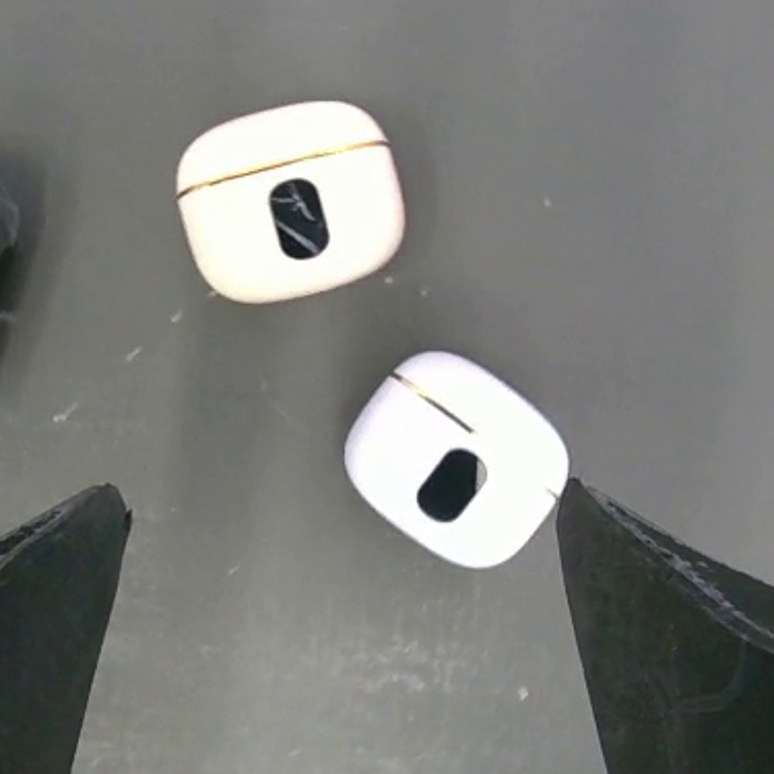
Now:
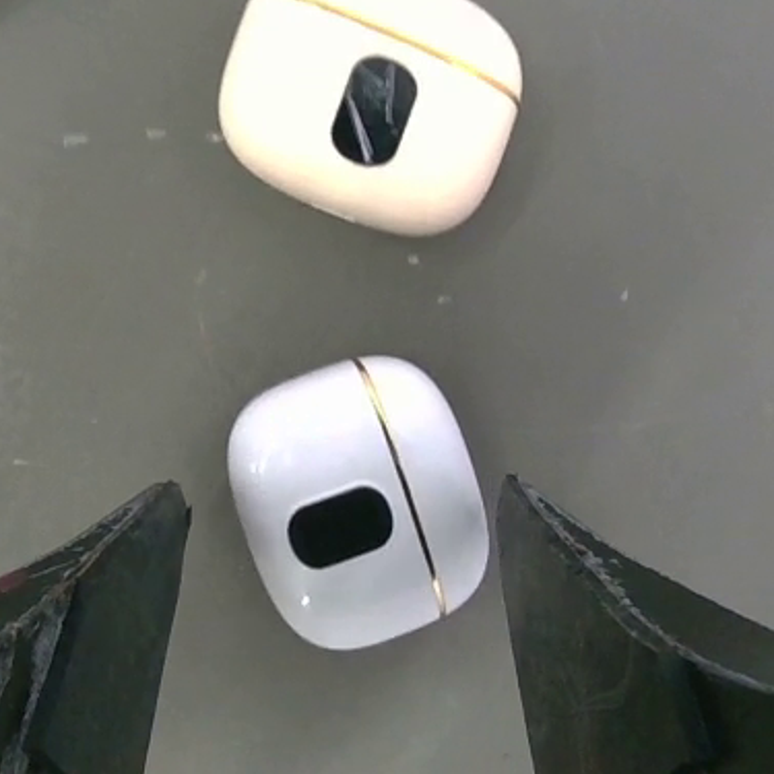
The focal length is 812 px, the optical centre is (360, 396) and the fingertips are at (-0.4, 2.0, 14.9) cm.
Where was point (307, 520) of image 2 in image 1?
[428, 493]
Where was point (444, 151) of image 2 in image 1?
[361, 209]
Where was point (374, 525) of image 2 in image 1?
[473, 470]
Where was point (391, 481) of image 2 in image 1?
[465, 437]
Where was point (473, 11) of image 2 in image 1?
[317, 106]
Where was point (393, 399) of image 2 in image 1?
[432, 384]
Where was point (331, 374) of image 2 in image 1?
[384, 394]
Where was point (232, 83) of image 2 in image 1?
[202, 260]
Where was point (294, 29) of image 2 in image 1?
[219, 204]
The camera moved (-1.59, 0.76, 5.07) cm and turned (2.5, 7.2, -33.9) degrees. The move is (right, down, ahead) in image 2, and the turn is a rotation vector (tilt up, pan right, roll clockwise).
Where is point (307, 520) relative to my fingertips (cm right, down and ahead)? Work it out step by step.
Same point in image 1: (428, 493)
Lens distortion: small
With the camera's turn undone = (428, 493) rotated by (-2.5, -7.2, 33.9) degrees = (255, 520)
Shift in x = 255 - 307 = -52 px
Pixels from centre = 255 - 360 = -105 px
Depth = (focal length * move right - pixels from centre * move ahead) / shift = (812 * (-1.59) - (-105) * 5.07) / (-52) = (-1291.08 - (-532.35)) / (-52) = -758.73 / (-52) = 14.6 cm
Right of the camera = (x - centre x) * depth / focal length = (307 - 360) * 14.6 / 812 = -1.0 cm
Down from the camera = (y - centre y) * depth / focal length = (520 - 396) * 14.6 / 812 = 2.2 cm
Offset = (right, down, depth) - fingertips = (-1.0, 2.2, 14.6) - (-0.4, 2.0, 14.9) = (-0.6, 0.2, -0.3) cm
Would closing now pinch that exact spot? yes
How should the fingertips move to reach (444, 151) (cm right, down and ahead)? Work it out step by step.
Same point in image 1: (361, 209)
Lens distortion: small
With the camera's turn undone = (361, 209) rotated by (-2.5, -7.2, 33.9) degrees = (358, 247)
Shift in y = 247 - 151 = 96 px
Pixels from centre = 247 - 396 = -149 px
Depth = (focal length * move down - pixels from centre * move ahead) / shift = (812 * 0.76 - (-149) * 5.07) / 96 = (617.12 - (-755.43)) / 96 = 1372.55 / 96 = 14.3 cm
Right of the camera = (x - centre x) * depth / focal length = (444 - 360) * 14.3 / 812 = 1.5 cm
Down from the camera = (y - centre y) * depth / focal length = (151 - 396) * 14.3 / 812 = -4.3 cm
Offset = (right, down, depth) - fingertips = (1.5, -4.3, 14.3) - (-0.4, 2.0, 14.9) = (1.9, -6.3, -0.6) cm
Would closing now pinch that exact spot? no
